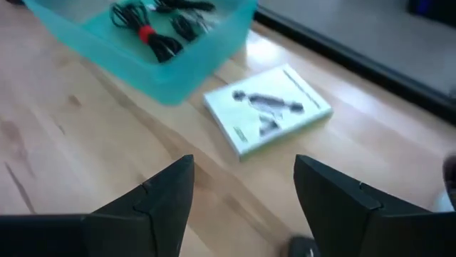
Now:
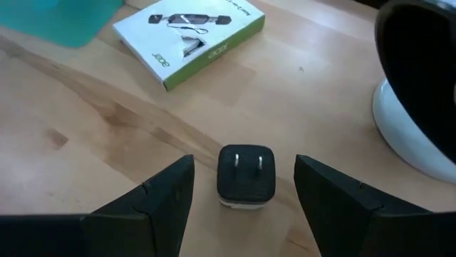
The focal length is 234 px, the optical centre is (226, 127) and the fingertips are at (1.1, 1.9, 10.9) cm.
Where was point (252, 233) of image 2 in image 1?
out of view
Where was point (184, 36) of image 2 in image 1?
[262, 116]
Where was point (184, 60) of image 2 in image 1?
[260, 139]
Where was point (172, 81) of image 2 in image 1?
[247, 155]
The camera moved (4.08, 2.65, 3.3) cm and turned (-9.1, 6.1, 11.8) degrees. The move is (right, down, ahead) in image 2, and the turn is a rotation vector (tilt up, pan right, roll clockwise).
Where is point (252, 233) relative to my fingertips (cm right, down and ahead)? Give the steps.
In image 1: out of view, so can't triangulate
Depth ≈ 14.5 cm
Right of the camera = (x - centre x) × depth / focal length = (252 - 226) × 14.5 / 234 = 1.6 cm
Down from the camera = (y - centre y) × depth / focal length = (233 - 127) × 14.5 / 234 = 6.6 cm
From the fingertips = (right, down, depth) - fingertips = (1.6, 6.6, 14.5) - (1.1, 1.9, 10.9) = (0.5, 4.7, 3.6) cm
Between the fingers? no
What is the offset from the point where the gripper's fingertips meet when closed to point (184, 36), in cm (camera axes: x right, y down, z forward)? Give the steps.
In image 1: (262, 116)
Lens distortion: small
Corrected for the turn = (262, 116) rotated by (9.1, -6.1, -11.8) degrees = (231, 74)
Shift in x = 231 - 184 = 47 px
Pixels from centre = 231 - 226 = 5 px
Depth = (focal length × move right - pixels from centre × move ahead) / shift = (234 × 4.08 - 5 × 3.3) / 47 = (954.72 - 16.5) / 47 = 938.22 / 47 = 20.0 cm
Right of the camera = (x - centre x) × depth / focal length = (184 - 226) × 20.0 / 234 = -3.6 cm
Down from the camera = (y - centre y) × depth / focal length = (36 - 127) × 20.0 / 234 = -7.8 cm
From the fingertips = (right, down, depth) - fingertips = (-3.6, -7.8, 20.0) - (1.1, 1.9, 10.9) = (-4.7, -9.7, 9.1) cm
Between the fingers? no
